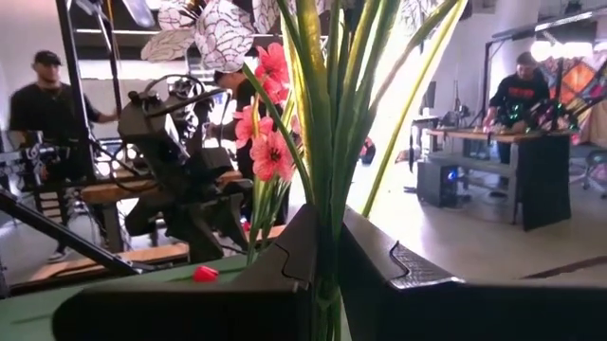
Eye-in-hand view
Q1. From where the camera sits, does the spot at pixel (512,21) lie nearer than the spot at pixel (511,202)?
a) No
b) Yes
A1. a)

Q2. The spot at pixel (432,235) — depth?
a) 6.08 m
b) 1.33 m
c) 2.85 m
d) 0.62 m
A2. c)

Q3. The spot at pixel (140,100) and the spot at pixel (516,36): which one is nearer to the camera?
a) the spot at pixel (516,36)
b) the spot at pixel (140,100)
A3. b)

Q4. Determine the distance from the spot at pixel (511,202) to the spot at pixel (140,100).
a) 6.24 m
b) 1.87 m
c) 1.02 m
d) 3.41 m
A4. d)

Q5. Length of the straight line joining the spot at pixel (603,103) and the spot at pixel (432,235)?
a) 4.44 m
b) 1.18 m
c) 2.28 m
A5. c)

Q6. depth of the spot at pixel (603,103)
a) 1.81 m
b) 3.11 m
c) 5.35 m
d) 9.20 m
A6. b)

Q7. Depth of the spot at pixel (533,120) from the viewer?
a) 3.25 m
b) 5.11 m
c) 2.07 m
d) 1.32 m
A7. a)

